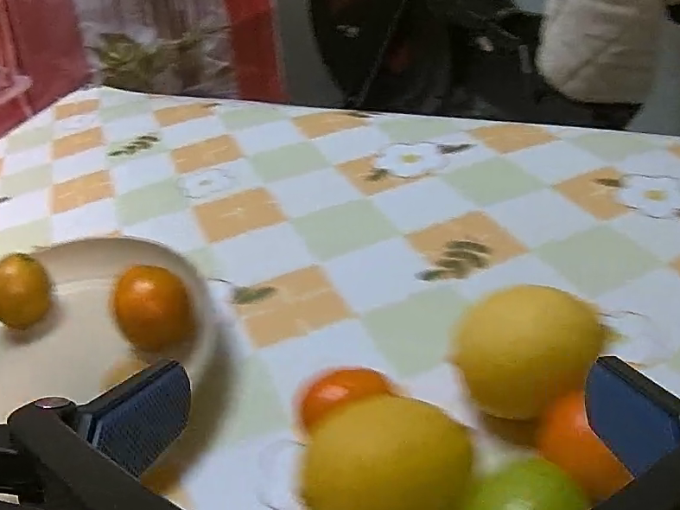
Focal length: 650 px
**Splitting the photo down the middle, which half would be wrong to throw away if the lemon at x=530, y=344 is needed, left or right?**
Right

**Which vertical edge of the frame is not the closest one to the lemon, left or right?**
Left

